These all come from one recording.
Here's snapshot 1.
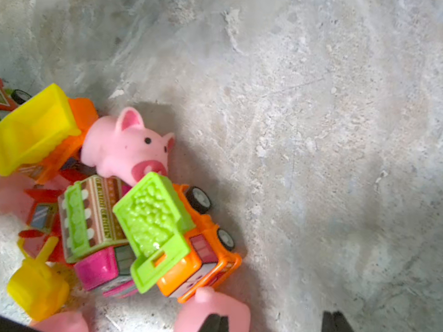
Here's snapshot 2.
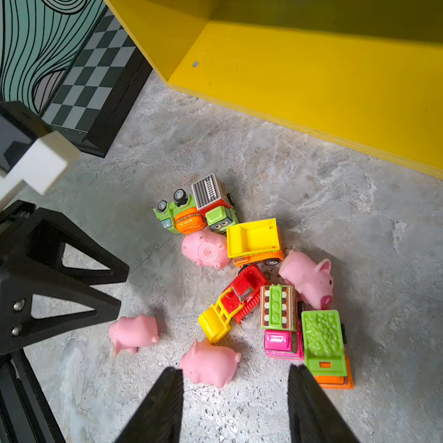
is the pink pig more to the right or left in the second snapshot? right
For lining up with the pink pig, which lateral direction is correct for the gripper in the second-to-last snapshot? left
